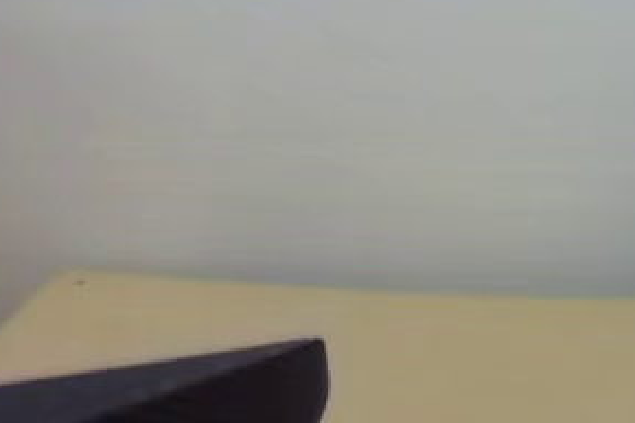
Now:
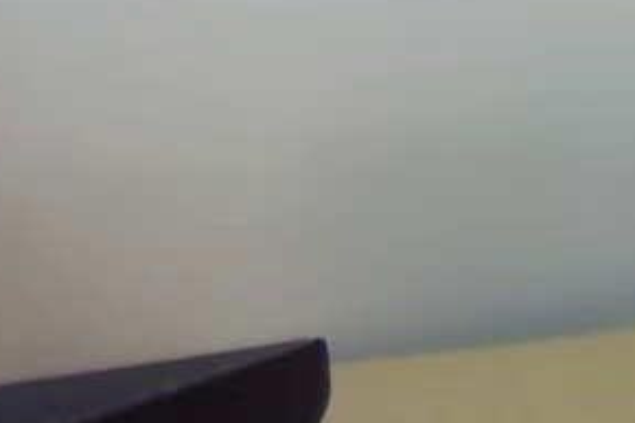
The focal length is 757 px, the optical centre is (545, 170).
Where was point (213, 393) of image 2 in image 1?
on the gripper
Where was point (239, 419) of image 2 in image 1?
on the gripper
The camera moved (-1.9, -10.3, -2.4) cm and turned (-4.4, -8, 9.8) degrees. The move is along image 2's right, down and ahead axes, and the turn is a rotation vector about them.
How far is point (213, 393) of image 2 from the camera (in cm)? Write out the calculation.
Same point in image 1: it moves with the camera, so can't triangulate
Depth by eye ≈ 7.7 cm
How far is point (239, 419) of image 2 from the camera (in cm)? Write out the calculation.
Same point in image 1: it moves with the camera, so can't triangulate
Depth by eye ≈ 8.3 cm
